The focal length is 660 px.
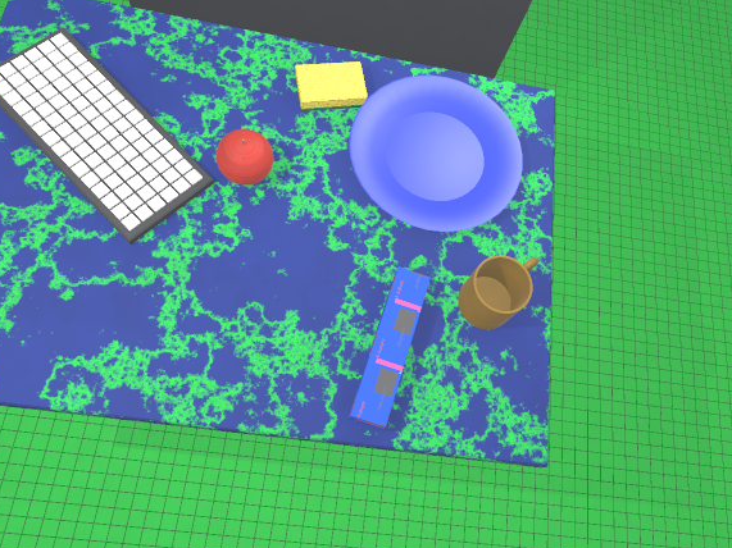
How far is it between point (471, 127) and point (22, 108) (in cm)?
59.1

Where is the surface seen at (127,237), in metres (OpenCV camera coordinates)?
(-0.289, -0.045, 0.821)

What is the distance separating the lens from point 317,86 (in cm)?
90.8

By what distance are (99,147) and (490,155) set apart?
52.0cm

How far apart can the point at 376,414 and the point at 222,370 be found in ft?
0.626

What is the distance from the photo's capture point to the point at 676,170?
1.907 m

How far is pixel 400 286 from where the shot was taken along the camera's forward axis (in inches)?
32.17

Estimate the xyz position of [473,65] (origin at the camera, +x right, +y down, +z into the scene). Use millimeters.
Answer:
(243, -469, 1452)

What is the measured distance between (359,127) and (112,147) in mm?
319

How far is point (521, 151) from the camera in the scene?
3.019 feet

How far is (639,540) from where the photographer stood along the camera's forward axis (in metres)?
1.547

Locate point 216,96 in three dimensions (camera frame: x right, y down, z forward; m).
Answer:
(-0.205, -0.244, 0.914)

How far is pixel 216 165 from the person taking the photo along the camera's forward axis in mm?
881

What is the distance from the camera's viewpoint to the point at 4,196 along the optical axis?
83.5 centimetres

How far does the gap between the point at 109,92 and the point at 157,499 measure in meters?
0.942

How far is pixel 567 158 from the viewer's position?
6.154 ft

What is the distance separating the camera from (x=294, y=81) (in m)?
0.937
